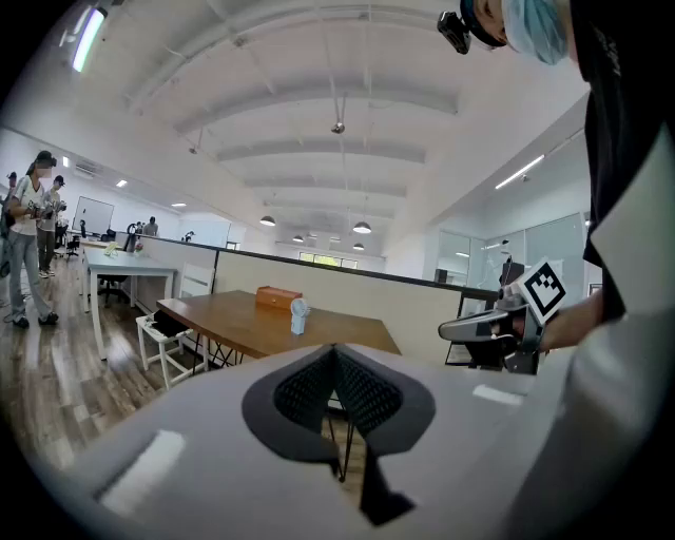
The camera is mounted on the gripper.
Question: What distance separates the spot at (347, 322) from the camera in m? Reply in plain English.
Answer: 0.82 m, roughly.

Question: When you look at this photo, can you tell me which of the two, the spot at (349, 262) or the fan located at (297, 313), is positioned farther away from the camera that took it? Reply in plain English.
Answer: Farther: the spot at (349, 262)

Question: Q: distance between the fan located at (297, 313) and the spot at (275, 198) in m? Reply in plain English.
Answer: Close to 5.95 m.

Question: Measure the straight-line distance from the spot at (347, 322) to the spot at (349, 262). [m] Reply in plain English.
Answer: Around 5.51 m.

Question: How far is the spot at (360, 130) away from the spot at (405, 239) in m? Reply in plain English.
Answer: Somewhere around 3.21 m.

